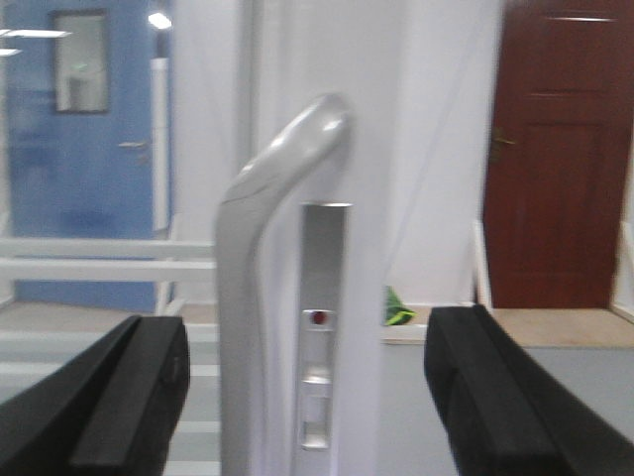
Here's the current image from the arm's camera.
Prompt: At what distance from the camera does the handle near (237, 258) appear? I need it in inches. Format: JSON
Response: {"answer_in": 9.4}

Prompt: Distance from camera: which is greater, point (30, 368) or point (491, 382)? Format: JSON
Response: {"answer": "point (30, 368)"}

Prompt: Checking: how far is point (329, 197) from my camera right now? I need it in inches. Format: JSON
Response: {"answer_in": 10.9}

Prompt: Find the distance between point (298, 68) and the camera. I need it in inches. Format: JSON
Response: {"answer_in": 10.7}

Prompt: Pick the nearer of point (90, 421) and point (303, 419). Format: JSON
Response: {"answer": "point (90, 421)"}

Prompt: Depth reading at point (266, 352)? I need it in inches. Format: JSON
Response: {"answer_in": 11.5}

